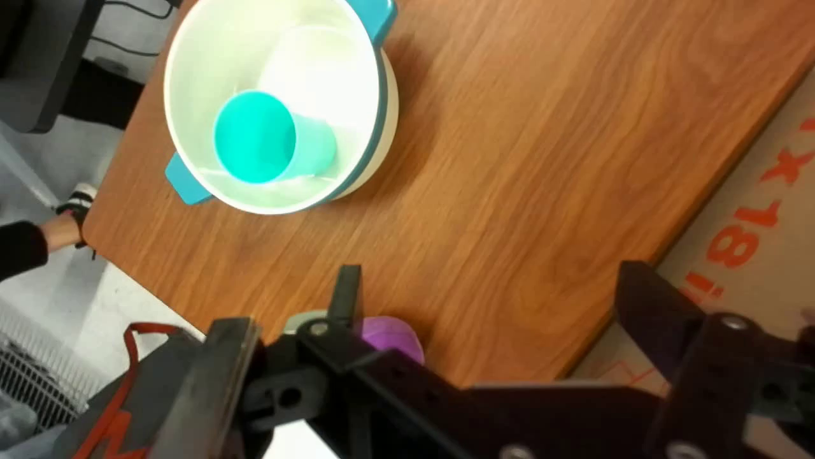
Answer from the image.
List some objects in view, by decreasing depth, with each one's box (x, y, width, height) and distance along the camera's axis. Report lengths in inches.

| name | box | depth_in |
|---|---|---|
| metal wire basket | [0, 307, 104, 125] | 57.0 |
| white pot | [164, 0, 235, 214] | 11.4 |
| turquoise plastic cup | [214, 91, 122, 93] | 10.0 |
| cardboard box | [572, 72, 243, 387] | 8.8 |

